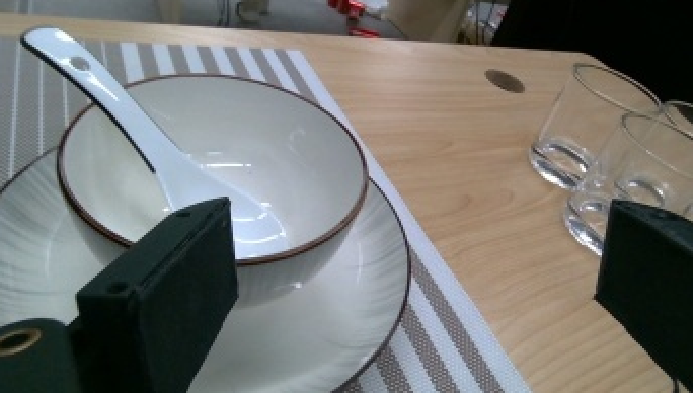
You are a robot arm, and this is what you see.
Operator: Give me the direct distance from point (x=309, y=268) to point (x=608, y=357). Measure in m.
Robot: around 0.192 metres
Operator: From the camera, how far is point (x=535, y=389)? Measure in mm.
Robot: around 216 millimetres
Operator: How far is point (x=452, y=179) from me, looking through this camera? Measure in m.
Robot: around 0.330 metres
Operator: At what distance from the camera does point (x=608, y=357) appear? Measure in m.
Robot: around 0.241 metres
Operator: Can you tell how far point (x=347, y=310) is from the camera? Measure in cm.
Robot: around 21.2 centimetres
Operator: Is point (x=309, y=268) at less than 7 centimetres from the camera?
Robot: no
